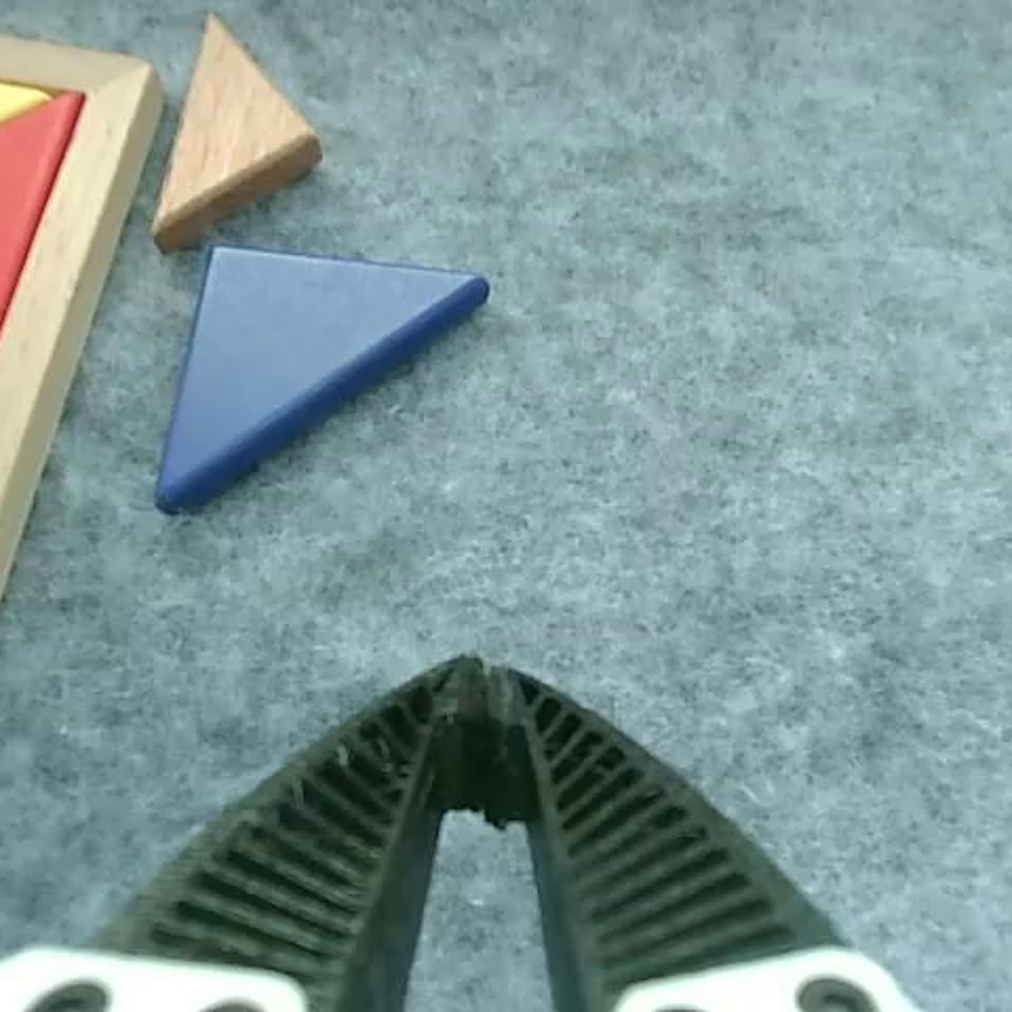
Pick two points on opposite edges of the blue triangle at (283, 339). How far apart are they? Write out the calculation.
Physical span ≈ 3.5 cm
Opposite edges: (218, 247), (333, 410)
Apparent span = sqrt((333 - 218)^2 + (410 - 247)^2) = 199 px
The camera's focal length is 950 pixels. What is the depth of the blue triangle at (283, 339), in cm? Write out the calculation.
Distance = focal length * physical span / apparent span = 950 * 3.5 / 199 = 16.7 cm
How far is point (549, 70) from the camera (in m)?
0.19
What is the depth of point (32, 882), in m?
0.14
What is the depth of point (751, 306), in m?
0.17
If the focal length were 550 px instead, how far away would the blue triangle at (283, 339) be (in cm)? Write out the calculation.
Distance = focal length * physical span / apparent span = 550 * 3.5 / 199 = 9.7 cm
